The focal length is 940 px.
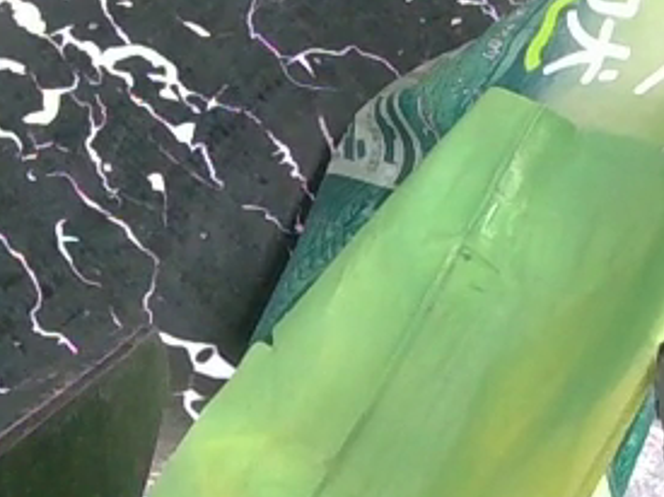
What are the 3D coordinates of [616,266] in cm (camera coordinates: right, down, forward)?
(5.3, 0.3, 17.1)

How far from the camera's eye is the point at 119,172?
353 millimetres

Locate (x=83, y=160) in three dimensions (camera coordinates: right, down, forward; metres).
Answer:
(-0.090, -0.032, 0.353)

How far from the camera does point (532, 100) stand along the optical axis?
206 millimetres

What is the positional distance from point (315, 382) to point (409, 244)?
0.037 m

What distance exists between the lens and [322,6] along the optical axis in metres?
0.361

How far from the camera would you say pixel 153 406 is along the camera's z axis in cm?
14.6

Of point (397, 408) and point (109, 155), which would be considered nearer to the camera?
point (397, 408)

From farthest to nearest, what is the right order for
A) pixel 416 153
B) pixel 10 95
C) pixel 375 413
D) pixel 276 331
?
pixel 10 95 > pixel 416 153 > pixel 276 331 > pixel 375 413

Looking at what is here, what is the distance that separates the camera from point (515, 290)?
19.0 cm

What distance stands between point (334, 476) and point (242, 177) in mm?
178

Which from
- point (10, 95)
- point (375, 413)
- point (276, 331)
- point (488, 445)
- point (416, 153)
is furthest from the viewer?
point (10, 95)

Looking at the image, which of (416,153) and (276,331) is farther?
(416,153)

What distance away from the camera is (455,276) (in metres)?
0.202

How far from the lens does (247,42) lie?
35.9 cm

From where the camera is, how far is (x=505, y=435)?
17.5 cm

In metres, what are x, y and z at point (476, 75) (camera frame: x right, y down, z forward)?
(0.039, -0.046, 0.246)

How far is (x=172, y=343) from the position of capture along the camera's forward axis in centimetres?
35.0

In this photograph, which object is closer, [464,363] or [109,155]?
[464,363]

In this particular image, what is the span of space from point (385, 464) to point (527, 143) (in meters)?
0.075

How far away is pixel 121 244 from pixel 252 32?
0.305 ft

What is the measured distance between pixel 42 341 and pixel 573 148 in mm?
223

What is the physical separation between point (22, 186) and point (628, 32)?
22.8cm
